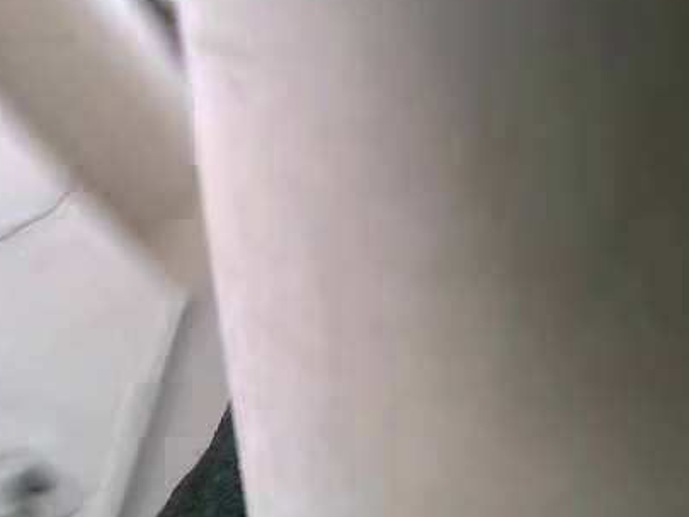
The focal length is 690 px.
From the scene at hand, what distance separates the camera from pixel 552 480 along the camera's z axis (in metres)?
0.052

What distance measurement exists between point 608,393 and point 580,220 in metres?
0.013

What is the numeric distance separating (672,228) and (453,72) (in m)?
0.018

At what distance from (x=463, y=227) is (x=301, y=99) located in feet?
0.048

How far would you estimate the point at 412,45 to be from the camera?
4.6 centimetres

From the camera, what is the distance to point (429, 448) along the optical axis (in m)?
0.053

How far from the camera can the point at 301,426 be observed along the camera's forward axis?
0.058 m

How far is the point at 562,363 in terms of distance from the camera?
4.9 centimetres

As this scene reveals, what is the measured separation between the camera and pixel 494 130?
4.6 centimetres

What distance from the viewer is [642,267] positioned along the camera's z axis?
4.7 cm

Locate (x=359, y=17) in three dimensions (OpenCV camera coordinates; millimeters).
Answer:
(1, -16, 47)

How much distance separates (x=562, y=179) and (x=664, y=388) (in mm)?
17

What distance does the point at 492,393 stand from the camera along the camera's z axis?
1.98 inches

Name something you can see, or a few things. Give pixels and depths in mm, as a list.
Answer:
- leg [553, 301]: 48 mm

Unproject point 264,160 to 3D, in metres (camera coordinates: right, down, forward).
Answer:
(-0.006, -0.007, 0.052)
